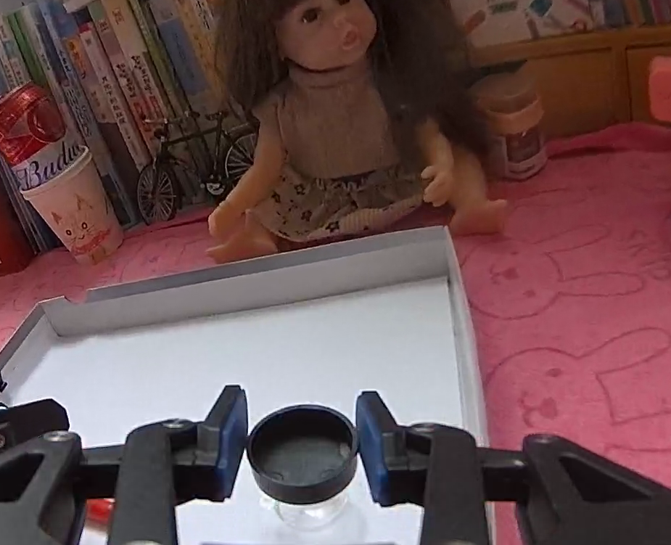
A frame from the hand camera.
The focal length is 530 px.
How far into the scene is point (551, 244), counting from the camera?
a: 69 cm b: 32 cm
Answer:
b: 32 cm
Distance, point (138, 38) to point (551, 244)?
a: 22 cm b: 41 cm
Answer:
b: 41 cm
Let me know the depth of point (217, 233).
a: 19 cm b: 9 cm c: 5 cm d: 37 cm
Answer:
d: 37 cm
What is the distance between the camera and point (564, 406)?
a: 6 cm b: 11 cm c: 22 cm d: 43 cm
Answer:
c: 22 cm
which of point (637, 95) and point (123, 128) does the camera see from farther away
a: point (637, 95) b: point (123, 128)
Answer:
b: point (123, 128)
Checking: how far is point (217, 233) from point (564, 406)?
a: 56 cm b: 25 cm
Answer:
b: 25 cm
Now find how far point (123, 128) is from point (637, 95).
a: 23 cm b: 48 cm
Answer:
b: 48 cm
